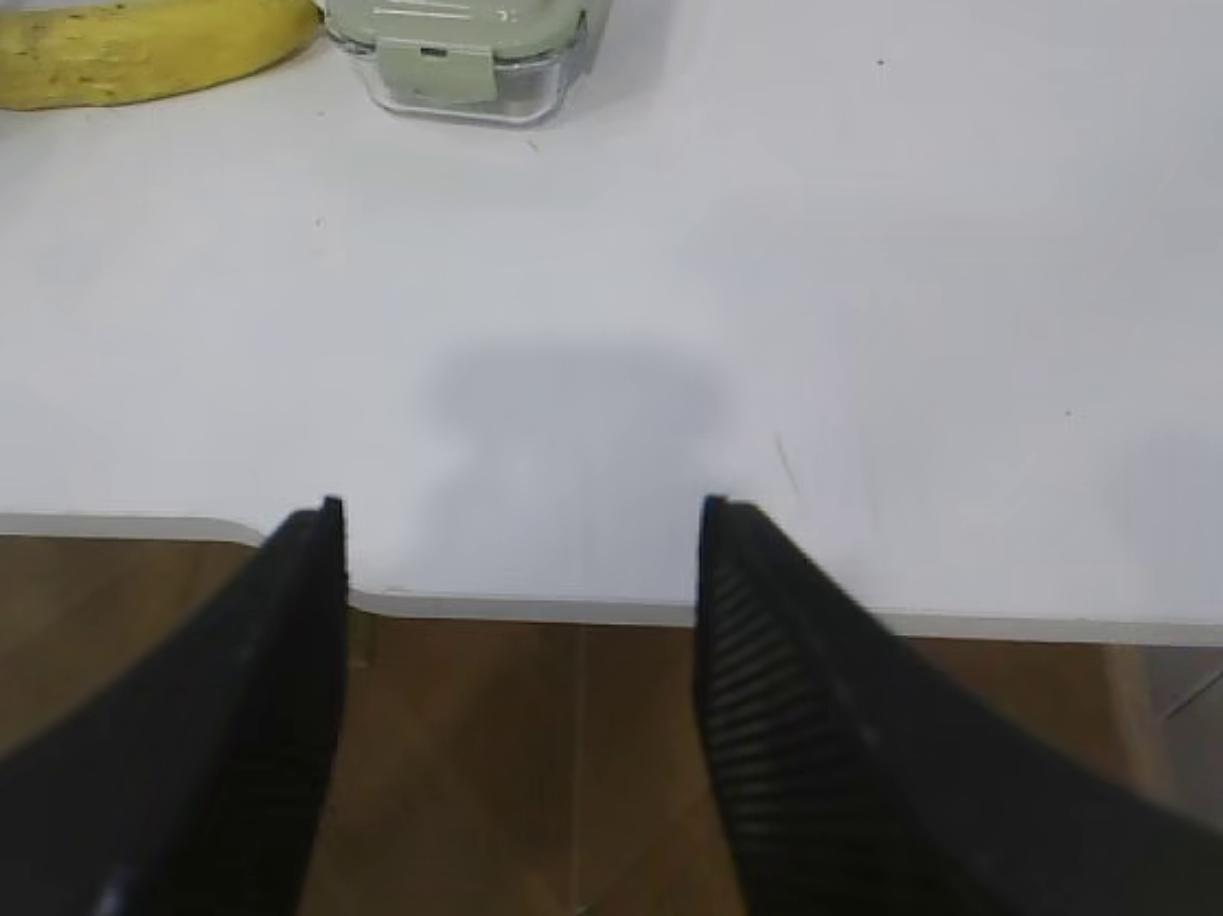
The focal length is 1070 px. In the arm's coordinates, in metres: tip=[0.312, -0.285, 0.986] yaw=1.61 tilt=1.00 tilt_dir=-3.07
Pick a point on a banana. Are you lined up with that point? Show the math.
Banana: pixel (130, 51)
Going straight down, the gripper lands at: (551, 849)
Gap right in the image ≈ -0.164 m
Gap up in the image ≈ 0.310 m
Image right, in the arm's axes = (cos(yaw), sin(yaw)) = (cos(1.61), sin(1.61)) = (-0.039, 0.999)
Image up, in the arm's axes = (-sin(yaw), cos(yaw)) = (-0.999, -0.039)
Move = gap right · image right + gap up · image up = -0.164 · (-0.039, 0.999) + 0.310 · (-0.999, -0.039) = (-0.303, -0.176) m
New position = tip + move = (0.312, -0.285) + (-0.303, -0.176) = (0.009, -0.461) m
Distance to move = √((-0.303)² + (-0.176)²) = 0.350 m
Lined up (within 0.02 m)? 0.350 ≥ 0.02, so no
